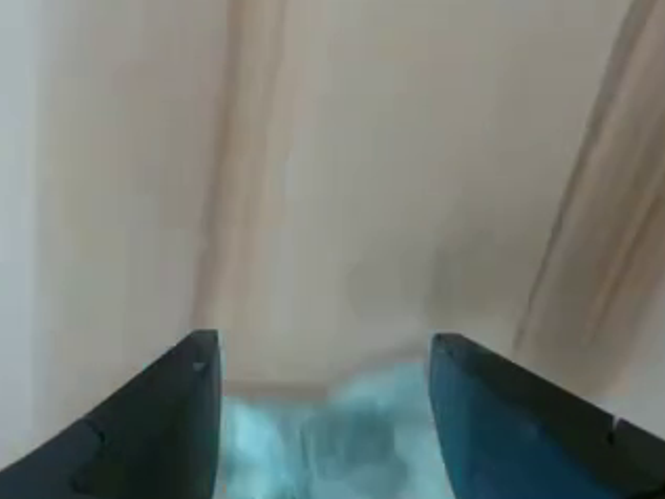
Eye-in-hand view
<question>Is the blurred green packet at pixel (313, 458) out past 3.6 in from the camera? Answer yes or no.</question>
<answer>yes</answer>
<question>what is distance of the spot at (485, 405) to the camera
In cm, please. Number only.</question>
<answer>8.7</answer>
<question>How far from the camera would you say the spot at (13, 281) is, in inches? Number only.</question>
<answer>4.8</answer>
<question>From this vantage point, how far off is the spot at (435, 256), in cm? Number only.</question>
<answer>11.4</answer>
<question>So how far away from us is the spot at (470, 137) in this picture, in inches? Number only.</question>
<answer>4.2</answer>
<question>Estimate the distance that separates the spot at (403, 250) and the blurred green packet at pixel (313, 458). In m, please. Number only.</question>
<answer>0.046</answer>
